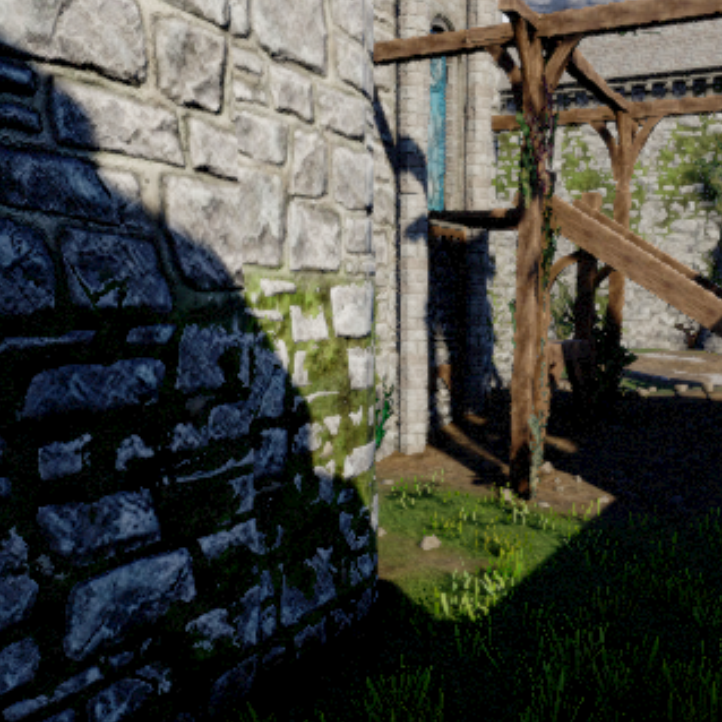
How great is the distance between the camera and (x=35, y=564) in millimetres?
4793

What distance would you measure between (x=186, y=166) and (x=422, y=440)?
10751 millimetres

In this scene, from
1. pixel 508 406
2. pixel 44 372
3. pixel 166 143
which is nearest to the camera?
pixel 44 372

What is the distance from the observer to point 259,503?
6.45 m

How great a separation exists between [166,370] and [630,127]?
14.7 m

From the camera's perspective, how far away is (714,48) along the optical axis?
116ft

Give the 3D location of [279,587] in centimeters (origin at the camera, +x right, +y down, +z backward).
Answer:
(-74, 213, -670)

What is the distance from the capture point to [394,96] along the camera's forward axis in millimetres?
15404

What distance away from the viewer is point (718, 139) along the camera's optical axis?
117ft

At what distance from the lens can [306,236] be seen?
6886 mm

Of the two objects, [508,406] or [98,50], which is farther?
[508,406]

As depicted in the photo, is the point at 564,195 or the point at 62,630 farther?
the point at 564,195

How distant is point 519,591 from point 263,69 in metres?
6.09

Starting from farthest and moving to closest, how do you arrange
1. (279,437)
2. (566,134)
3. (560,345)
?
(566,134) → (560,345) → (279,437)

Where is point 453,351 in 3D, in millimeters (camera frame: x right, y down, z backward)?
(2338, -144, -17760)

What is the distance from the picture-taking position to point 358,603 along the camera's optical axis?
7777 mm

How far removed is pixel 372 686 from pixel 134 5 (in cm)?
533

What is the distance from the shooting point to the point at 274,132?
652 centimetres

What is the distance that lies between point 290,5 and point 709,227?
3488 cm

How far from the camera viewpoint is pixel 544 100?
40.3 feet

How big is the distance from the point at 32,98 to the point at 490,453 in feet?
39.8

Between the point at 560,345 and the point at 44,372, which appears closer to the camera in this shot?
the point at 44,372

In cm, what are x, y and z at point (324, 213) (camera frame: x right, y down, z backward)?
(-28, -129, -709)
